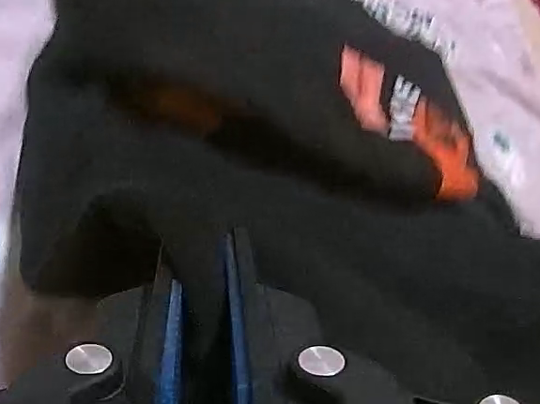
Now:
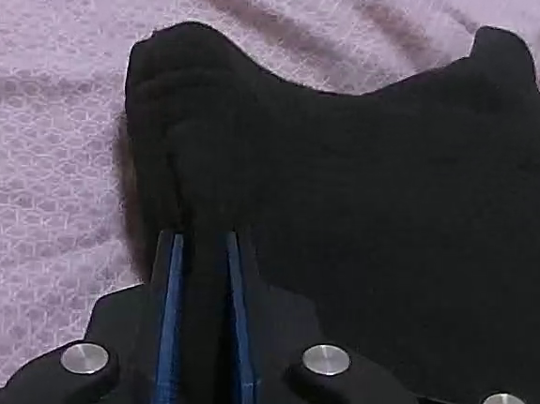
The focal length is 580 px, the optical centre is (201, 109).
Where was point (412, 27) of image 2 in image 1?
out of view
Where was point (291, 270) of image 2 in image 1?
out of view
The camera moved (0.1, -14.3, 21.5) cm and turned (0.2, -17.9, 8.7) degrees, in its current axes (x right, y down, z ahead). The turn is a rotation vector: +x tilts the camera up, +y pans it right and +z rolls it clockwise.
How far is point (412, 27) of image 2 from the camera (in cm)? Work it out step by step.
Same point in image 1: out of view, so can't triangulate
Estimated depth ≈ 22.1 cm
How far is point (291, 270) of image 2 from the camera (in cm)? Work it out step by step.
Same point in image 1: out of view, so can't triangulate
Estimated depth ≈ 12.2 cm
